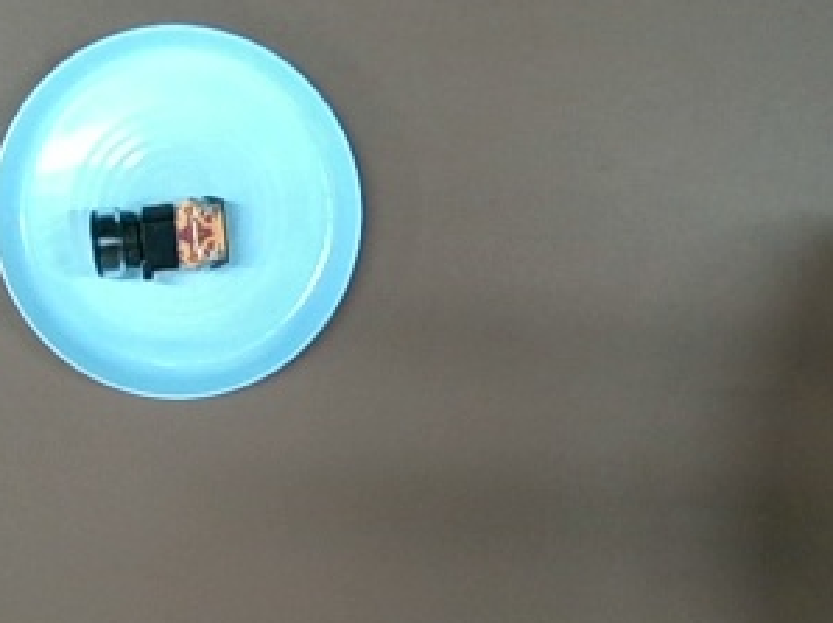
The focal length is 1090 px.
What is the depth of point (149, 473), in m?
0.583
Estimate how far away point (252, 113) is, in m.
0.547
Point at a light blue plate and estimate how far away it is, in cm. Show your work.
Pixel: (163, 110)
Opposite edges: (177, 26), (177, 398)
Size in the image = 398 - 26 = 372 px
True size ~ 18.6 cm
Distance from the camera = focal length * true size / size in the image = 1090 * 18.6 / 372 = 54.5 cm
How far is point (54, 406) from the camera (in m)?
0.575
